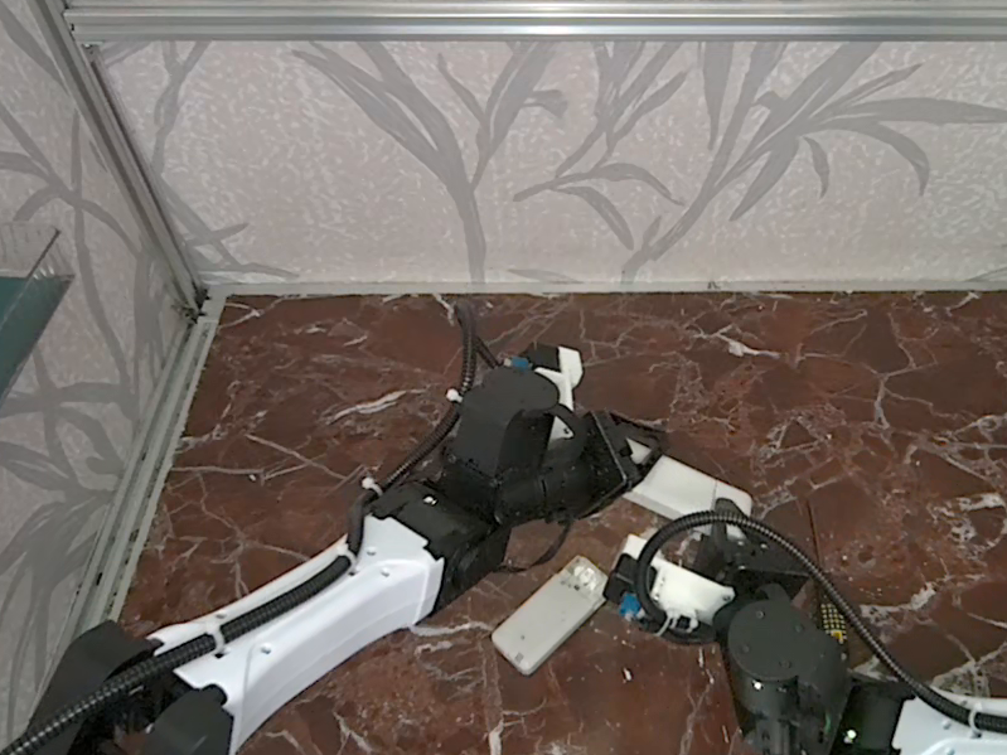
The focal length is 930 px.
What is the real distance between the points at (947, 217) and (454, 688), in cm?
84.8
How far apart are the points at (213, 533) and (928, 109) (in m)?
0.94
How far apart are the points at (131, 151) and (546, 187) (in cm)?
49.0
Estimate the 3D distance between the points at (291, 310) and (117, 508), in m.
0.33
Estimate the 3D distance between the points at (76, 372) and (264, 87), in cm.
38.4
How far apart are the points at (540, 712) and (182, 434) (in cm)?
55.1
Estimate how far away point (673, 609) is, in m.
0.70
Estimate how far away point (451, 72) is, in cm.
104.6
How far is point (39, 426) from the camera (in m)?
0.97
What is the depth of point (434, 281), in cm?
128.6
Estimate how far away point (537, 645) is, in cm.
92.4
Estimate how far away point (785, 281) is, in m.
1.29
